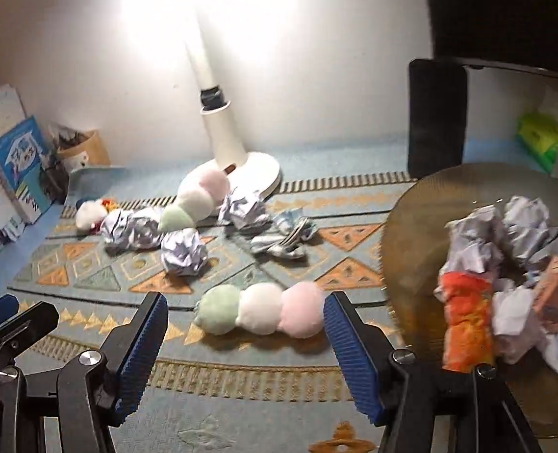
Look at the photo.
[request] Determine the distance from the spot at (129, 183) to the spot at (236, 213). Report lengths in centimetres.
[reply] I get 30.0 cm.
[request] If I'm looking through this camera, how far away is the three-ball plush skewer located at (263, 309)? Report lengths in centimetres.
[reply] The camera is 23.2 cm from the three-ball plush skewer located at (263, 309).
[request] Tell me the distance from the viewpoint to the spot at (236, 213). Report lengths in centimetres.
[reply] I'd estimate 33.2 cm.
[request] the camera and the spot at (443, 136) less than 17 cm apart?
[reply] No.
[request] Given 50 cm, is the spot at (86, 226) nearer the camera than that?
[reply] Yes.
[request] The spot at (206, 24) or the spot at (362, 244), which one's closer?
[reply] Looks like the spot at (362, 244).
